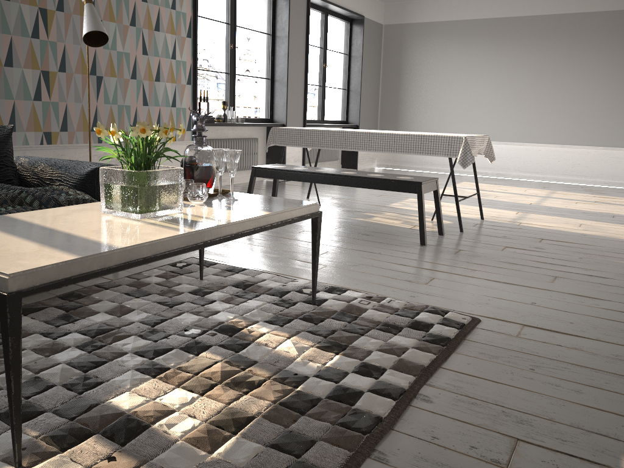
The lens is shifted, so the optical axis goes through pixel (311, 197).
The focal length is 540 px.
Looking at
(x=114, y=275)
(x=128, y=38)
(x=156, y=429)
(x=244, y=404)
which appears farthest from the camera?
(x=128, y=38)

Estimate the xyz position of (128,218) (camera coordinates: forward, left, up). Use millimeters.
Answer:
(1934, 659, -76)

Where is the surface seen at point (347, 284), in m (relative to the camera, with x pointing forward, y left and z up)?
(2.92, -0.19, -0.47)

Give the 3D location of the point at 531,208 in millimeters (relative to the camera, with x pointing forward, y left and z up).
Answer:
(5805, -2365, -124)

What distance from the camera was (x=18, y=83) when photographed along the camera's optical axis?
165 inches

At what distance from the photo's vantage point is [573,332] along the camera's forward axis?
2.35 m

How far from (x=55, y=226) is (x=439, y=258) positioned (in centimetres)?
248

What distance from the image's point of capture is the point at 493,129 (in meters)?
9.10

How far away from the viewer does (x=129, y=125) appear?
203 inches

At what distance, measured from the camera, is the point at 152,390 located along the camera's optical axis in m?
1.70

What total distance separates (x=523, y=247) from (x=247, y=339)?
259 cm

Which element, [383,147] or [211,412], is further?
[383,147]

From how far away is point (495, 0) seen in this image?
29.1ft

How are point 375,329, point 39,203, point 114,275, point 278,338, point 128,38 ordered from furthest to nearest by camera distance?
point 128,38 > point 114,275 > point 39,203 > point 375,329 > point 278,338

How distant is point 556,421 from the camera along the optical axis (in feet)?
5.38

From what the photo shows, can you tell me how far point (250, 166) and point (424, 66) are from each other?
13.7 feet

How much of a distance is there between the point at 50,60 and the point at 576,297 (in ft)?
13.8

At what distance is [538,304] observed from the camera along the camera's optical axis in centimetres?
270

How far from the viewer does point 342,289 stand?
2.77m

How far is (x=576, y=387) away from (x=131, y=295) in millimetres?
1927

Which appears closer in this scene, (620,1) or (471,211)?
(471,211)

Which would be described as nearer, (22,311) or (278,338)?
(278,338)

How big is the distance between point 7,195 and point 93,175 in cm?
46
